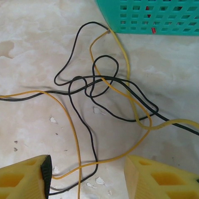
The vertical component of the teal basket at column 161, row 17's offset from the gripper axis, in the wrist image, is 7.7 cm up.
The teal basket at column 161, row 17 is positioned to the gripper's right.
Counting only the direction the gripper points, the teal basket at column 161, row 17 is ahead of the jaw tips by 9.7 cm.
